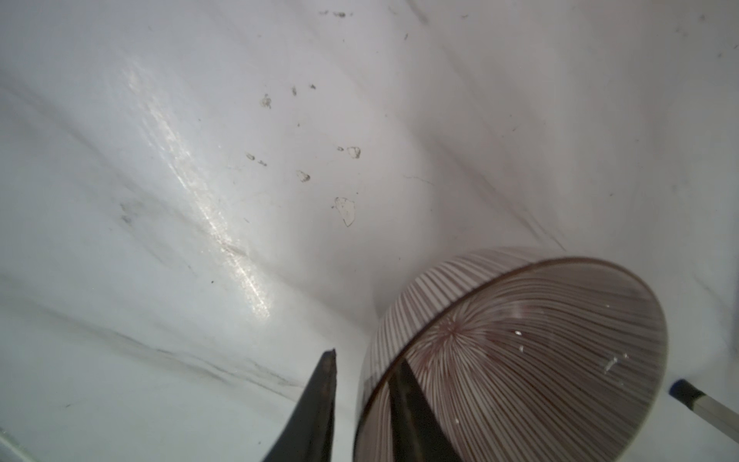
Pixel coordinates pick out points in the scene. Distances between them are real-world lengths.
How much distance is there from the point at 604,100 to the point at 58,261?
9.86 inches

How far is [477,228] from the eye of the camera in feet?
0.436

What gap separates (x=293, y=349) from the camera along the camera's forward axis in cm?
13.2

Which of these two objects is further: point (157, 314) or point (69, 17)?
point (157, 314)

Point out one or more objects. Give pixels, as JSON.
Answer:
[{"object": "pink bowl", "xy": [519, 360]}]

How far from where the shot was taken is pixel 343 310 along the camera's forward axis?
0.131 m

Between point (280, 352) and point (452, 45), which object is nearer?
point (452, 45)

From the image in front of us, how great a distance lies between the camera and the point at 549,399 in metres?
0.116

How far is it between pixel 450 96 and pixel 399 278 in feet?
0.274

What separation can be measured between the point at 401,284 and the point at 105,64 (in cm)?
14.3

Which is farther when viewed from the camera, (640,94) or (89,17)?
(640,94)

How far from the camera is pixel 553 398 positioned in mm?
116

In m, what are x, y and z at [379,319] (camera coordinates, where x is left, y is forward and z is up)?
(-0.010, 0.137, -0.050)

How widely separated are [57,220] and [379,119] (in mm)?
130

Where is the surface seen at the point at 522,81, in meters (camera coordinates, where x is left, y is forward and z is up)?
(-0.074, 0.116, 0.058)

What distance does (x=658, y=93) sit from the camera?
0.430ft

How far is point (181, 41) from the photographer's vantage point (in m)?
0.090

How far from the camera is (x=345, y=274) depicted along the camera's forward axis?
4.97 inches
